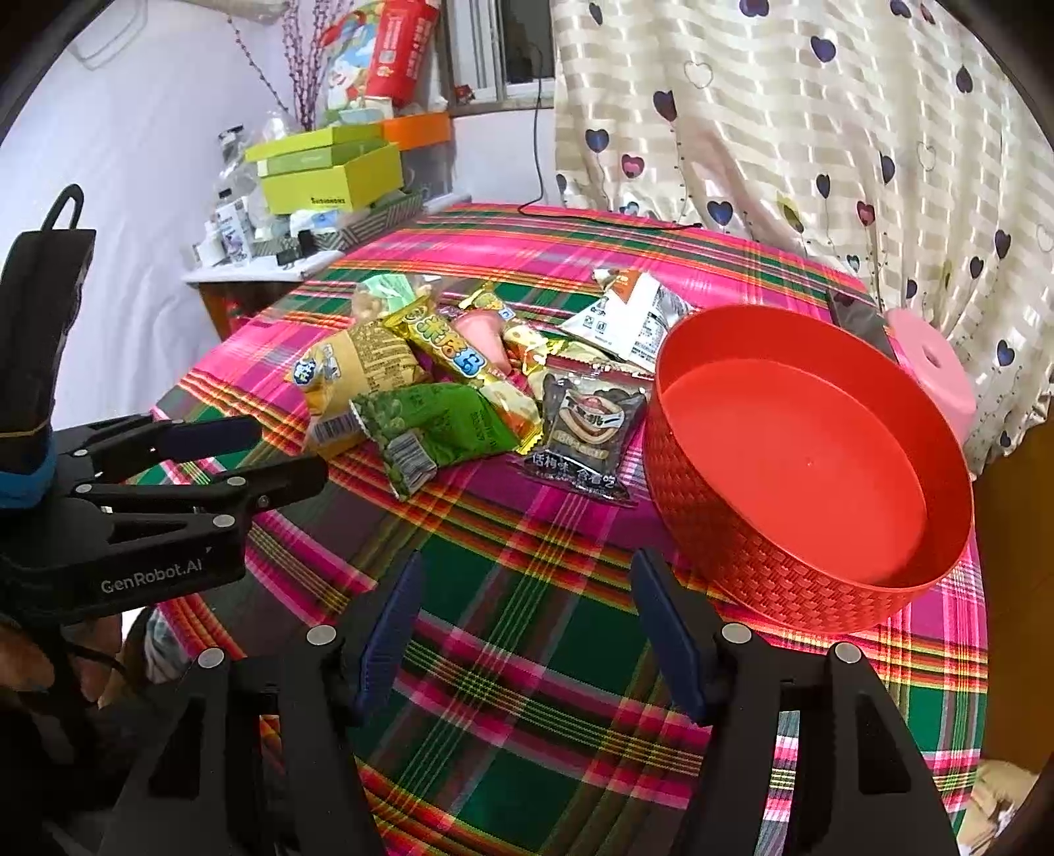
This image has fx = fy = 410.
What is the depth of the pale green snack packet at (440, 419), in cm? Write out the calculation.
Physical size ≈ 6.5 cm
Edges: (379, 448), (485, 399)
Size in the image = √((485 - 379)² + (448 - 399)²) = 117 px
Depth = focal length × physical size / size in the image = 410 × 6.5 / 117 = 22.8 cm
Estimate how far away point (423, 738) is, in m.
0.13
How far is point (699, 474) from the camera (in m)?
0.15
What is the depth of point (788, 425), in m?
0.23
